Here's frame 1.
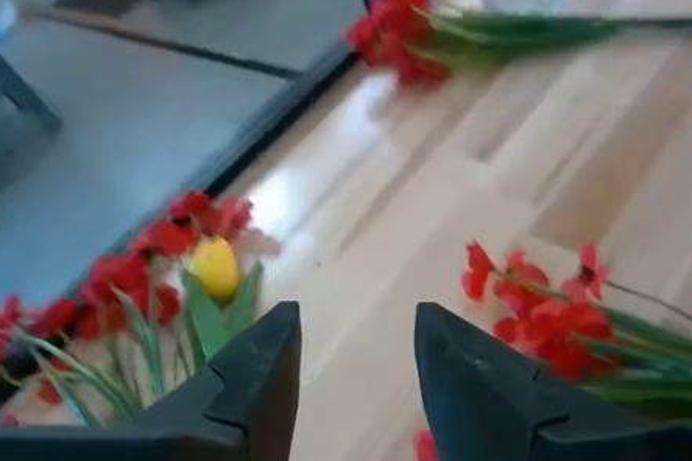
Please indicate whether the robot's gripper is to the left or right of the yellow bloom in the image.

right

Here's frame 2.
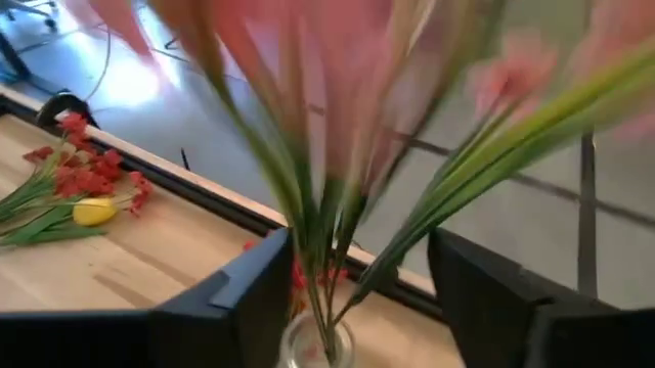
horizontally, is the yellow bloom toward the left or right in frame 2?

left

